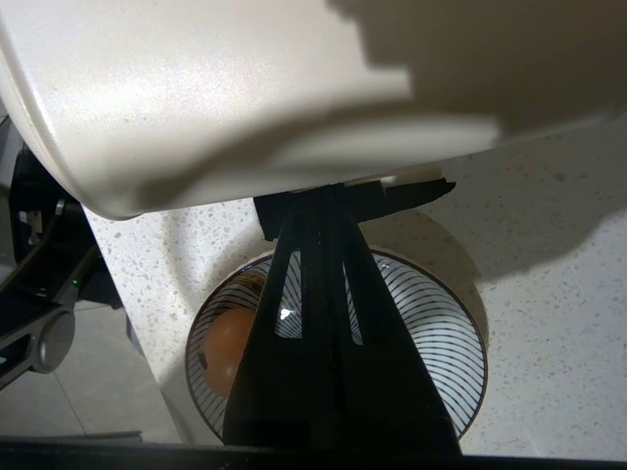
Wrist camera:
> the depth at the spot at pixel <104, 290> (inches)?
Roughly 40.7 in
> closest to cam between the spot at pixel <36, 422> and the spot at pixel <8, 307>?
The spot at pixel <8, 307>
> Distance of the spot at pixel <8, 307> relative to the spot at pixel <534, 433> (inches)?
Roughly 29.7 in
> Check if the spot at pixel <565, 220> is closer to camera than the spot at pixel <534, 433>.
Yep
